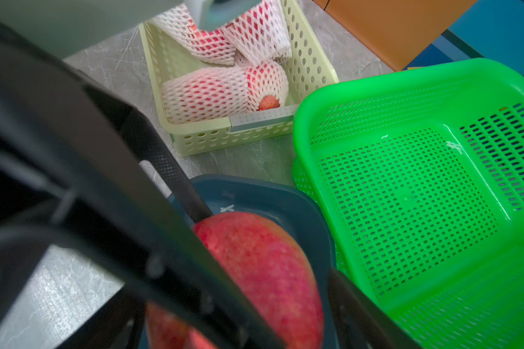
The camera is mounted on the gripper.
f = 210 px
- I need the offset from my fingertips to the pale yellow basket near (320, 76) along my own left/right, up/down and forward/back axes.
- The fingertips need to go 11 cm to the right, 6 cm up and 23 cm forward.
- How far left/right must the TCP travel to sit in line with the green basket near (417, 165)?
- Estimate: 28 cm to the right.
- Project the fingertip-to-green basket near (417, 165) vector onto the approach axis: how long is it?
- Something like 23 cm.
